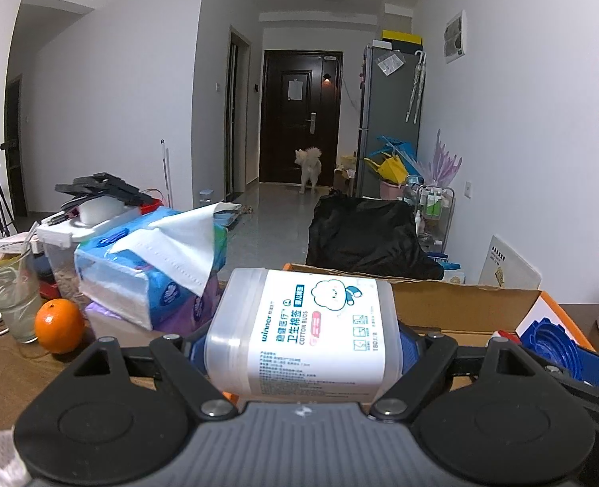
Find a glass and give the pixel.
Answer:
(11, 296)

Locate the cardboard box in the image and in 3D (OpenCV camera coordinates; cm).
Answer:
(465, 296), at (19.2, 6.1, 30.4)

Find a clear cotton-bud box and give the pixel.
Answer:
[306, 332]

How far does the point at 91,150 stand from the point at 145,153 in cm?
72.2

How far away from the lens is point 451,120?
1733 millimetres

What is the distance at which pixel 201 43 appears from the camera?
2.068 meters

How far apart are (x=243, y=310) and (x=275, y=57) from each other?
15.391ft

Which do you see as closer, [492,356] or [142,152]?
[492,356]

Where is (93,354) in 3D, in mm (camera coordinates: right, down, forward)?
(-68, 36, 76)

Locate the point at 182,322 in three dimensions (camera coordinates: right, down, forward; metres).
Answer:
(-0.108, 0.072, 0.252)

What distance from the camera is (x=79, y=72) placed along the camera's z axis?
2060mm

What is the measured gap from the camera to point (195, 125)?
234.7 centimetres

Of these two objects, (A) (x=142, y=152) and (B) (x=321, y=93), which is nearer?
(A) (x=142, y=152)

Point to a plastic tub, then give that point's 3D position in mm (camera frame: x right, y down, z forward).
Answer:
(67,240), at (-241, -4, 240)

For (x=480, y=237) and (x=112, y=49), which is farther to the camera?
(x=112, y=49)

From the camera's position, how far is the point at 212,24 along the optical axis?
217.4cm

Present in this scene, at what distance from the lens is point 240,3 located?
2651 mm

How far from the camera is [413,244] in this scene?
4.205 ft

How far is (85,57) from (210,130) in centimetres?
169.5

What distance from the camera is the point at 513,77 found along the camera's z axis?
3.047 ft

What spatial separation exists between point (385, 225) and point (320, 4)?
3580 millimetres
